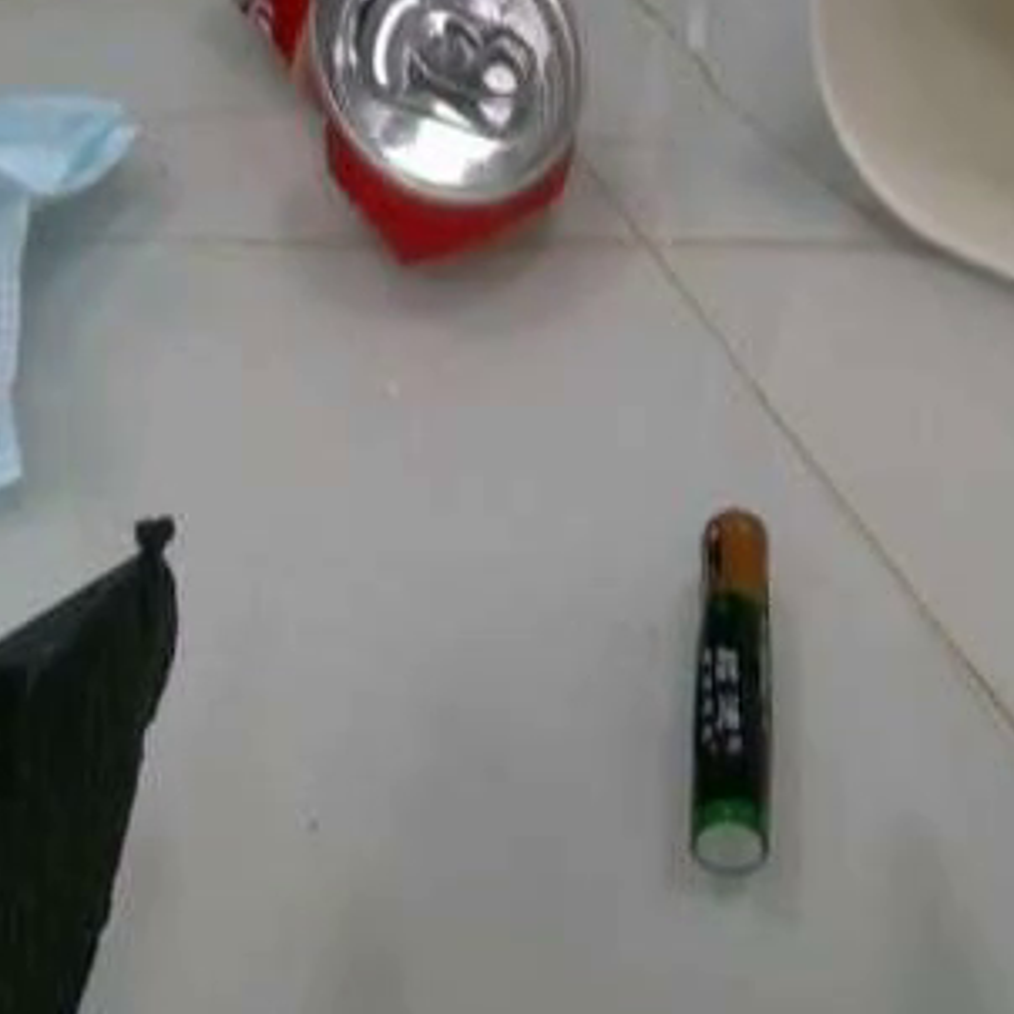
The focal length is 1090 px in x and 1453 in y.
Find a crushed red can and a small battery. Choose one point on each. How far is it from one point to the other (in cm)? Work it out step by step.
Crushed red can: pixel (448, 55), depth ≈ 20.8 cm
Small battery: pixel (730, 787), depth ≈ 13.8 cm
Gap in the image plane ≈ 10.2 cm
Depth gap = 20.8 − 13.8 = 7.0 cm
Total distance = √(gap in the image plane² + depth gap²) = √(10.2² + 7.0²) = 12.4 cm
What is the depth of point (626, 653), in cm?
16.2
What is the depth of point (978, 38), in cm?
21.9
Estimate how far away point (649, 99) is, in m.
0.251
